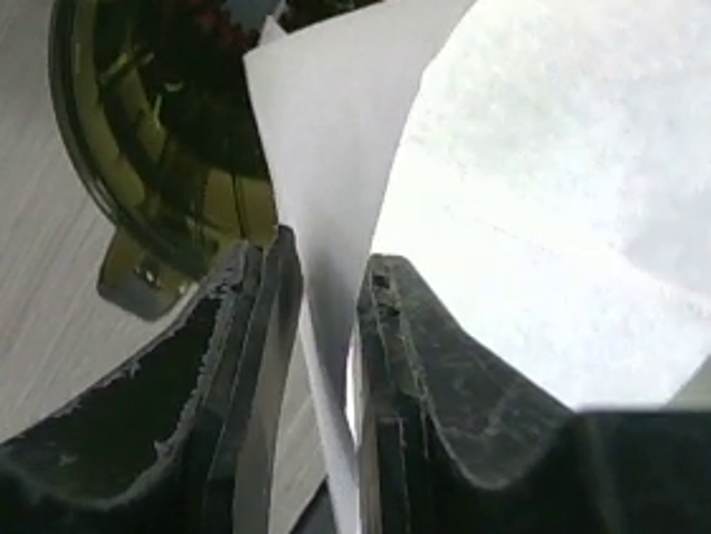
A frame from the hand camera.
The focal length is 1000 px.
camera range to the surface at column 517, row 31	14 centimetres
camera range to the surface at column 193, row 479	7 centimetres
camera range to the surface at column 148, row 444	8 centimetres
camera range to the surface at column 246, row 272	13 centimetres
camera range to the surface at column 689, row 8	14 centimetres
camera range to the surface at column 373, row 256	13 centimetres
